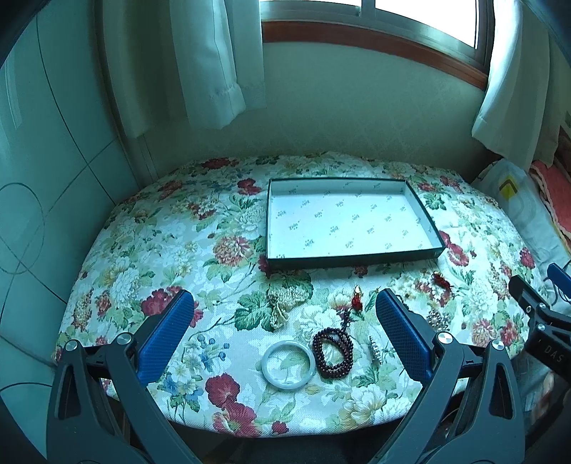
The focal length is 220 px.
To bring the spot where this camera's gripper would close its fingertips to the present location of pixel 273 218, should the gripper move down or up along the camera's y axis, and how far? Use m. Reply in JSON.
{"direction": "up", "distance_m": 0.058}

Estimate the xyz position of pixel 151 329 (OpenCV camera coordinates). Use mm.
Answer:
(-58, 44, 76)

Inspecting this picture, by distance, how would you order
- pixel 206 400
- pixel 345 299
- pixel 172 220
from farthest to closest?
pixel 172 220, pixel 345 299, pixel 206 400

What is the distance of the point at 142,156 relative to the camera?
66.0cm

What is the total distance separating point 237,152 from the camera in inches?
25.99

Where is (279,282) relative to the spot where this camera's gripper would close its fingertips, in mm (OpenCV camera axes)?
(-9, 47, 209)

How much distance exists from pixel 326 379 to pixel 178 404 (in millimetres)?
206

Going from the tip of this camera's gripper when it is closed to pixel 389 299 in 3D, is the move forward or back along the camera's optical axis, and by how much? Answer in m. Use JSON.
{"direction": "back", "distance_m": 0.028}

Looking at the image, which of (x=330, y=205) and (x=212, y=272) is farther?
(x=330, y=205)

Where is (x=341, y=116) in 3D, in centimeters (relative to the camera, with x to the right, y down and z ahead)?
(17.0, -34.4, 58.9)

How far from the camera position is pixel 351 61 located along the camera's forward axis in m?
0.466

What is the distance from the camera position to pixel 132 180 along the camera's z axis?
2.169 feet

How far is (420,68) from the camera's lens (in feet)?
1.460

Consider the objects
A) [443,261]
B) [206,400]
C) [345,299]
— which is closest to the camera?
[206,400]

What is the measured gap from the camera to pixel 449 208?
0.453 metres

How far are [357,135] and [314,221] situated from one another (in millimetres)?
391

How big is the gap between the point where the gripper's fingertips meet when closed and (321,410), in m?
0.211

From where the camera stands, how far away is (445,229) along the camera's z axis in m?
0.404

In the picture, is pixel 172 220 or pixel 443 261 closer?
pixel 443 261

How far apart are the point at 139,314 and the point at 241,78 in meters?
0.544

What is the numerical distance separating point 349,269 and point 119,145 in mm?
791

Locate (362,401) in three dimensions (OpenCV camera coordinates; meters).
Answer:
(0.100, 0.221, 0.208)

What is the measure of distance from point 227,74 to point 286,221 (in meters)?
0.349

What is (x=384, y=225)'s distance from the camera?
1.362 feet

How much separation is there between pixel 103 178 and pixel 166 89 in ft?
1.097

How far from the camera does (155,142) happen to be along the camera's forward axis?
620 millimetres

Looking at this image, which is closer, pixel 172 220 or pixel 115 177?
pixel 172 220
